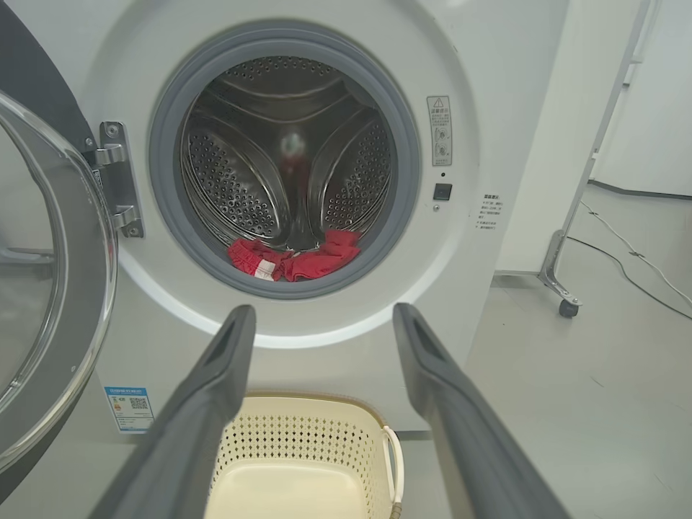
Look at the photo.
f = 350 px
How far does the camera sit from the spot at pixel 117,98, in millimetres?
The range from the camera to the spot at pixel 117,98 is 363 mm.
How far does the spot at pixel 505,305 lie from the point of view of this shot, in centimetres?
The depth of the spot at pixel 505,305 is 120.3 cm.
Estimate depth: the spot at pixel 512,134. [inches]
Along the camera's viewing axis, the spot at pixel 512,134 is 16.8 in out.
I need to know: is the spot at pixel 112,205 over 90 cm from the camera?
no
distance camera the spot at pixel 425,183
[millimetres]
Along the camera's viewing axis, the spot at pixel 425,183 is 453 mm out.
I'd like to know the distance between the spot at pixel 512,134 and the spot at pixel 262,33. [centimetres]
The segment joining the spot at pixel 512,134 and the spot at pixel 262,33 has a length of 30.0 cm.
